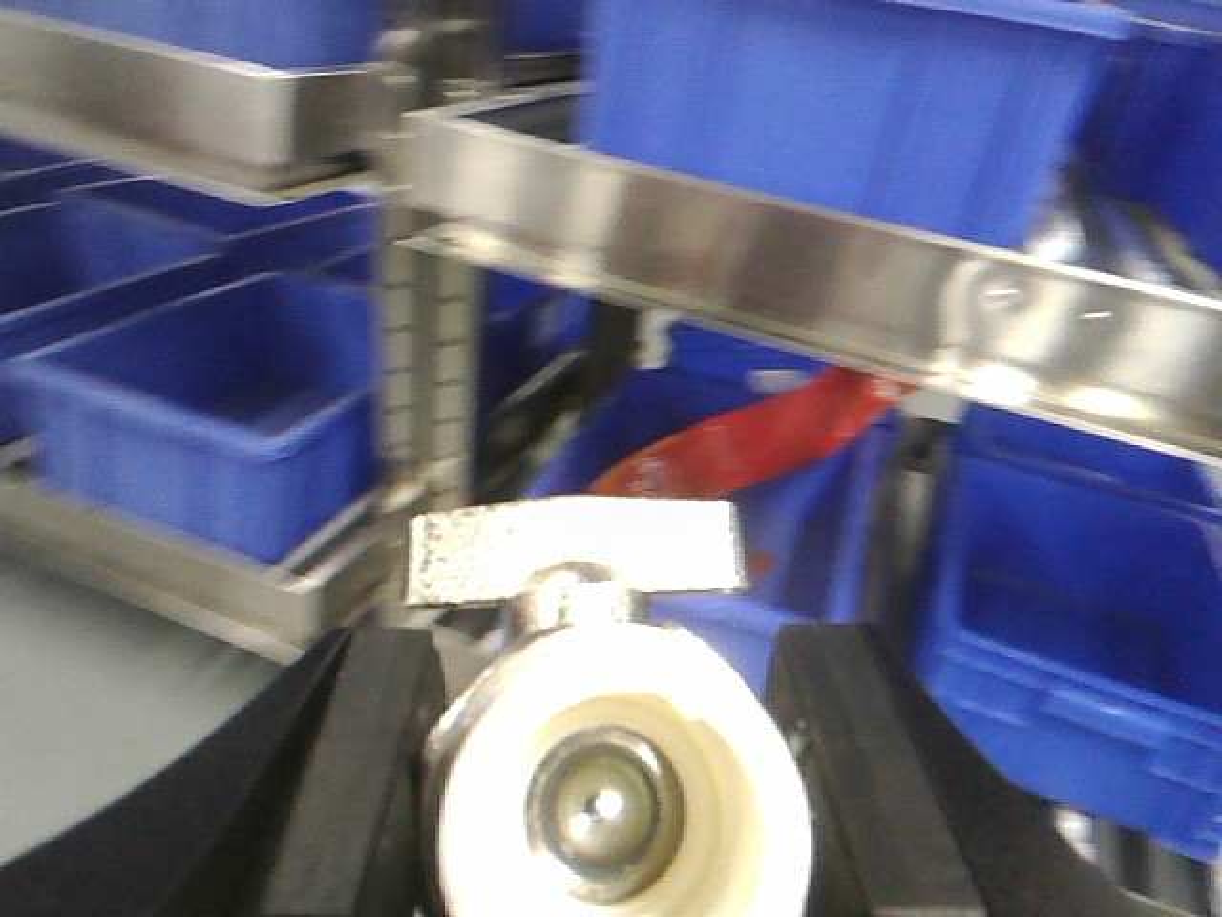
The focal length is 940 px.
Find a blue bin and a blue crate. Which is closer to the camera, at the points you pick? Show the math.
Blue bin: at (1072, 644), depth ≈ 116.8 cm
Blue crate: at (919, 113), depth ≈ 61.3 cm
Comparison: 61.3 < 116.8
Answer: blue crate
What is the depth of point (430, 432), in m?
0.998
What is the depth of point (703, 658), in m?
0.100
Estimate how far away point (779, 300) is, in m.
0.677
